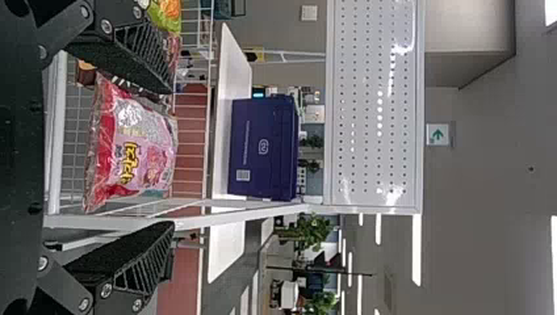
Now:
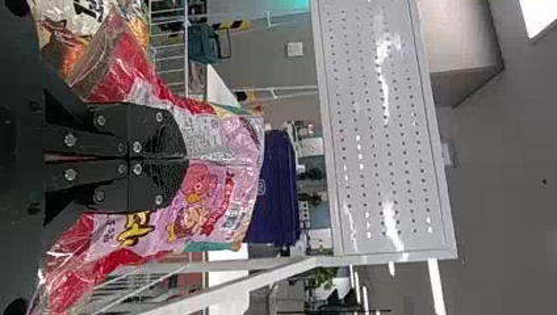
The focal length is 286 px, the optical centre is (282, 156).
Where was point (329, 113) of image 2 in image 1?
[332, 85]
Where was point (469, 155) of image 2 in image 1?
[467, 138]
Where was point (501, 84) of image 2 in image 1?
[509, 70]
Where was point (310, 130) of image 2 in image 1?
[316, 97]
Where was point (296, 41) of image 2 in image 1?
[311, 4]
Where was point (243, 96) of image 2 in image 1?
[253, 57]
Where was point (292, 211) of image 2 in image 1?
[290, 171]
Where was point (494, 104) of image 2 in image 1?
[499, 89]
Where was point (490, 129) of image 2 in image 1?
[491, 114]
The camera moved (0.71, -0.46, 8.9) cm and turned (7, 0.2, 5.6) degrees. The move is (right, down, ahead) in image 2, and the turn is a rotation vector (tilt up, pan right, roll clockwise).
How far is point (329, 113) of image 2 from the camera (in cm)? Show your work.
Same point in image 1: (332, 85)
Lens distortion: small
Without the rotation = (332, 85) rotated by (-7, -0.2, -5.6) degrees = (325, 117)
Disparity in x = 325 - 329 = -4 px, too small to triangulate
Depth by eye ≈ 49.6 cm
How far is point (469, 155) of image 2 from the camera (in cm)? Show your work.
Same point in image 1: (467, 138)
Lens distortion: small
Without the rotation = (467, 138) rotated by (-7, -0.2, -5.6) degrees = (464, 155)
Disparity in x = 464 - 469 = -5 px, too small to triangulate
Depth by eye ≈ 265.9 cm
